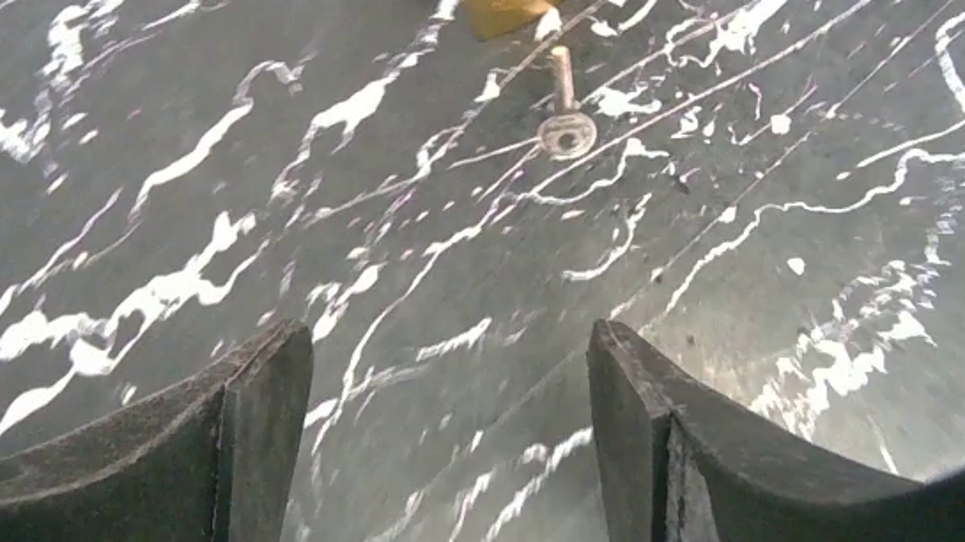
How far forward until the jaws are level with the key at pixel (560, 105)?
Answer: 134 mm
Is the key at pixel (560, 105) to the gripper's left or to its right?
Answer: right
